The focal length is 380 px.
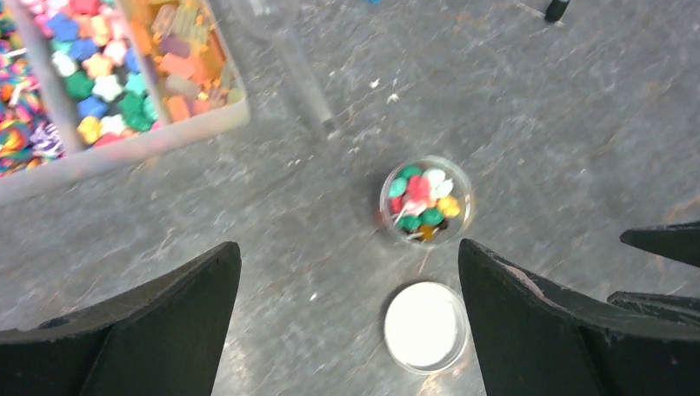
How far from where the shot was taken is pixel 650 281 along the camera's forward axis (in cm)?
42.3

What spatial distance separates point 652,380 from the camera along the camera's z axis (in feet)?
0.17

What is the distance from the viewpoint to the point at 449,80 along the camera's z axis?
415 mm

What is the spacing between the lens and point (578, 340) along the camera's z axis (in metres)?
0.07

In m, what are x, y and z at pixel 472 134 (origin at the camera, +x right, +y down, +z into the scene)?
(0.134, -0.070, 0.410)

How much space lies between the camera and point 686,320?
0.704 feet

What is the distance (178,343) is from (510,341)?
3.44 inches

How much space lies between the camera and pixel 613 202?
0.43 metres

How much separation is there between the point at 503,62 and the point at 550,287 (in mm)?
400

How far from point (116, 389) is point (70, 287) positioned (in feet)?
1.06

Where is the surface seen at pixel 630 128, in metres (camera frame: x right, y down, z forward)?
(0.338, -0.084, 0.449)

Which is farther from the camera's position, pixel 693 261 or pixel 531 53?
pixel 531 53

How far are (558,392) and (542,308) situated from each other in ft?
0.06

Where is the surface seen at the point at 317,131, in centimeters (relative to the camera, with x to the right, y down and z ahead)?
(-3.2, -6.7, 38.1)

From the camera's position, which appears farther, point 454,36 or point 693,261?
point 454,36

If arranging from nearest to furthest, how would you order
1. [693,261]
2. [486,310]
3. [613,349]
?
[613,349] < [486,310] < [693,261]

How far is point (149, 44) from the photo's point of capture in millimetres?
335

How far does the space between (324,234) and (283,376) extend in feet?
0.45

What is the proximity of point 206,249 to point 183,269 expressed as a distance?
25.0 cm

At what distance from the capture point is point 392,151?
1.284ft

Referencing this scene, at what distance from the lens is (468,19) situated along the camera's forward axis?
431mm

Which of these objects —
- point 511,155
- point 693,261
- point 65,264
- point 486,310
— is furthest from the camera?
point 511,155
